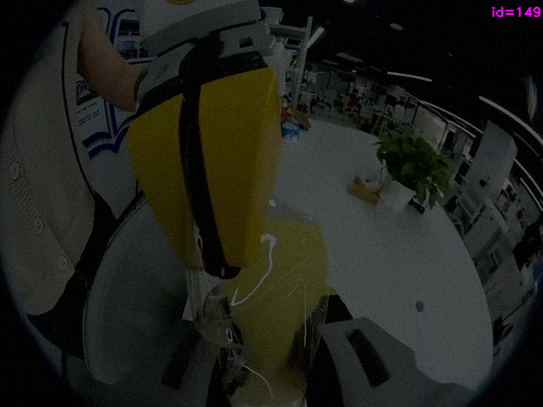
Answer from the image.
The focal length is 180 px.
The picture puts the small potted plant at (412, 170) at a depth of 45.8 cm.
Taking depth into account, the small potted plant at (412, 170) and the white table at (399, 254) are 28.3 cm apart.
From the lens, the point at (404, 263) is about 42.6 cm away.
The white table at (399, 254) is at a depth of 45.5 cm.
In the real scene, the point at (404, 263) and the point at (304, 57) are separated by 220.5 cm, point to point.
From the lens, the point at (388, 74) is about 347.7 cm away.
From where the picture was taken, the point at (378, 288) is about 36.6 cm away.
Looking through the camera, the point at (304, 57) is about 157.2 cm away.
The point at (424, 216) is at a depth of 63.2 cm.
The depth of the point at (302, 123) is 125.1 cm.
